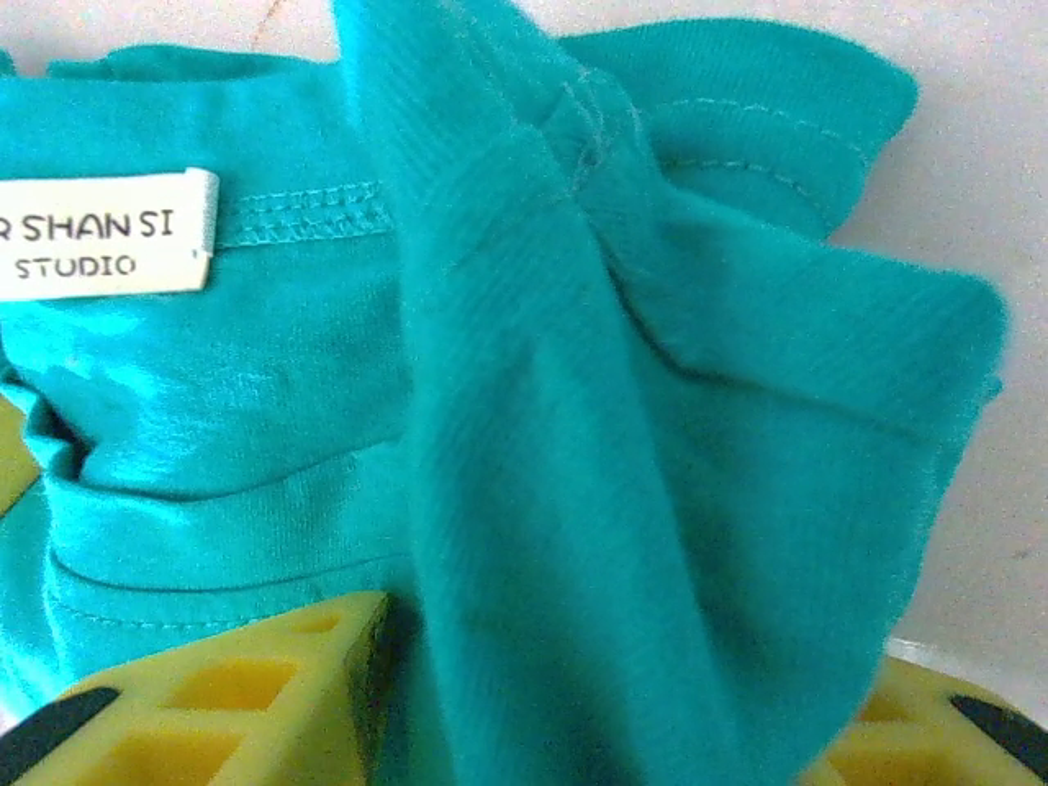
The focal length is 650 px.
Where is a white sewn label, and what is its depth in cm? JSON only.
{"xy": [107, 230], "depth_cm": 10.0}
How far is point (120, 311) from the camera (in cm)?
10.2
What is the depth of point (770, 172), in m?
0.084
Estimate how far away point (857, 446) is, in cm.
6.6
